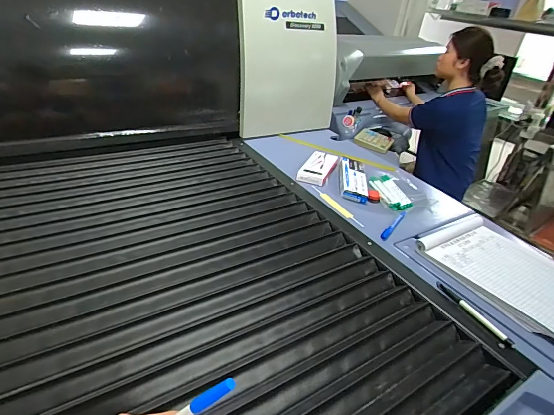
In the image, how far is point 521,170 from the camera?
2.115 m

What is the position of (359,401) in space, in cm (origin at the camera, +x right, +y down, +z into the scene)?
(10.9, 25.6, 47.8)

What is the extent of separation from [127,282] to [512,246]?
0.756 meters

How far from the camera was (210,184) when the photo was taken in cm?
93.2

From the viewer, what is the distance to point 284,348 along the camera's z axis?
0.522 meters

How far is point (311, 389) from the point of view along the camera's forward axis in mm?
481

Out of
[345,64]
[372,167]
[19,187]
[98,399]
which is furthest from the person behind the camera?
[345,64]

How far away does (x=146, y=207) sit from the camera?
2.678 ft

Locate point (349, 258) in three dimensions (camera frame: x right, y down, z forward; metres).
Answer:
(0.146, 0.102, 0.727)

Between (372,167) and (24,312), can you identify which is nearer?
(24,312)

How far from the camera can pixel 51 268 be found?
0.619 metres

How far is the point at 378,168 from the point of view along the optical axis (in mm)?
1076

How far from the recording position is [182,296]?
0.587 meters

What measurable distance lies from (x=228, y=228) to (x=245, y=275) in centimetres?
13.4

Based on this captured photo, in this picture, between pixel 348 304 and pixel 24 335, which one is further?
pixel 348 304

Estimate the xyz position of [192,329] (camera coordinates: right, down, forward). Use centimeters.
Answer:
(-12.6, 18.2, 54.1)

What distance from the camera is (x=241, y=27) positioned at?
108.0cm

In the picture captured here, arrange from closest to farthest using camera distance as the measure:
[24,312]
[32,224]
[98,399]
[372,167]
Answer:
[98,399], [24,312], [32,224], [372,167]

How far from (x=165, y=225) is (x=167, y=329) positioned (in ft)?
0.915

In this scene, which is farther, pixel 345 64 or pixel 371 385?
pixel 345 64

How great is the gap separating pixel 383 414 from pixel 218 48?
1121 millimetres

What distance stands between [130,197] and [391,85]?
1.998 metres

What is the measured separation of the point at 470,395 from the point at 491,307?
0.596 ft
